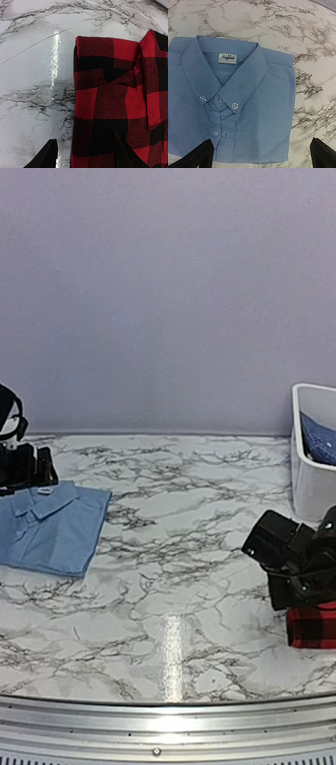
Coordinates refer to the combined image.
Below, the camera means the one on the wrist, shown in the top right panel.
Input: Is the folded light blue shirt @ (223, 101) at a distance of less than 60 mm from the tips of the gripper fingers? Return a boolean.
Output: False
